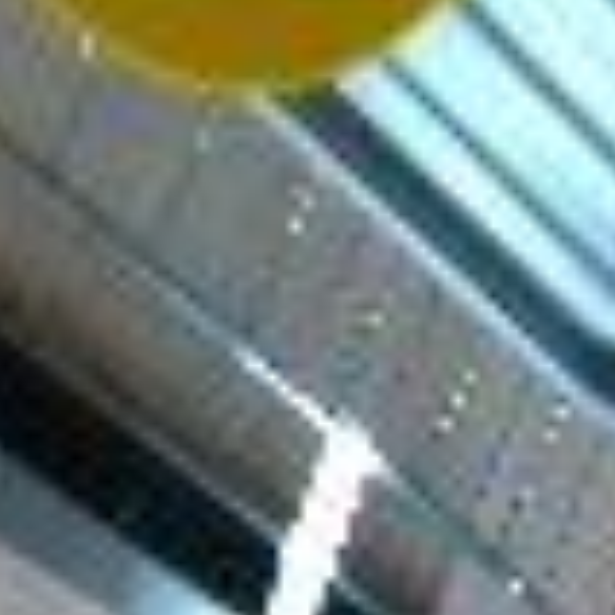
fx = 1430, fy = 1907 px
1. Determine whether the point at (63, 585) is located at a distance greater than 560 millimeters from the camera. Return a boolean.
false
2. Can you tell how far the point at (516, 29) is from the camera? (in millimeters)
Maybe 295 millimeters.
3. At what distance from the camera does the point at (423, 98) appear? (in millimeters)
296 millimeters.
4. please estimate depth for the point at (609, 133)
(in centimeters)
It's roughly 30.1 centimeters from the lens.
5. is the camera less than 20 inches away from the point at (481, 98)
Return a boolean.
true
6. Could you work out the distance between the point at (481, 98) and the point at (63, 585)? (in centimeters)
They're about 12.2 centimeters apart.
